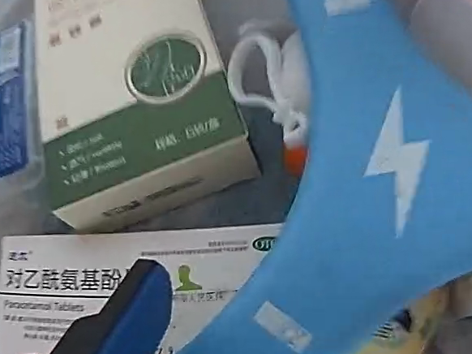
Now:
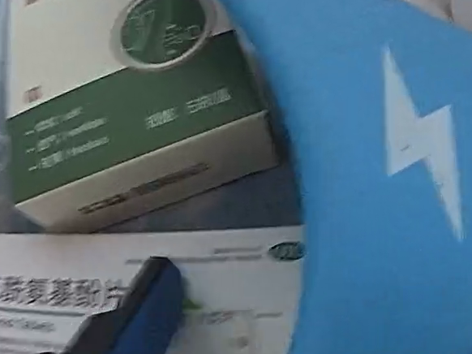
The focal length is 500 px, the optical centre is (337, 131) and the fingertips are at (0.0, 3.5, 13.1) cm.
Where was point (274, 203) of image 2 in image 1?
[256, 207]
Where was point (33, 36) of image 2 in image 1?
[57, 72]
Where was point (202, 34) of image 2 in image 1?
[197, 74]
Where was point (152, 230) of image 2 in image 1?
[162, 229]
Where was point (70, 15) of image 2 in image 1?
[87, 55]
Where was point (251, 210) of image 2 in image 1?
[237, 213]
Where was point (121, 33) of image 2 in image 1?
[131, 72]
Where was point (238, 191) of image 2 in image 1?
[227, 197]
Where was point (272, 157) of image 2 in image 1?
[255, 170]
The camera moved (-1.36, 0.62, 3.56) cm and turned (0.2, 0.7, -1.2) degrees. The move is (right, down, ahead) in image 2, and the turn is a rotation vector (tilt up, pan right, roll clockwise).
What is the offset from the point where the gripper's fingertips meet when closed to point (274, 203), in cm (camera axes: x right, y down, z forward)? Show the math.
Match in image 1: (256, 207)
Lens distortion: small
Without the rotation = (256, 207) rotated by (-0.2, -0.7, 1.2) degrees = (248, 207)
Disparity in x = 248 - 274 = -26 px
Pixels from centre = 248 - 337 = -89 px
Depth = (focal length * move right - pixels from centre * move ahead) / disparity = (500 * (-1.36) - (-89) * 3.56) / (-26) = (-680 - (-316.84)) / (-26) = -363.16 / (-26) = 14.0 cm
Right of the camera = (x - centre x) * depth / focal length = (274 - 337) * 14.0 / 500 = -1.8 cm
Down from the camera = (y - centre y) * depth / focal length = (203 - 131) * 14.0 / 500 = 2.0 cm
From the fingertips = (right, down, depth) - fingertips = (-1.8, 2.0, 14.0) - (0.0, 3.5, 13.1) = (-1.8, -1.5, 0.9) cm
Would closing now pinch that exact spot? maybe
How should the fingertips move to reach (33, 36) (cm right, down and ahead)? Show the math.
Match in image 1: (57, 72)
Lens distortion: too large to triangulate
Depth ~ 13.7 cm
Right of the camera ~ -9.8 cm
Down from the camera ~ -3.1 cm
From the fingertips = (right, down, depth) - fingertips = (-9.8, -3.1, 13.7) - (0.0, 3.5, 13.1) = (-9.8, -6.6, 0.6) cm
Would closing now pinch that exact spot? no
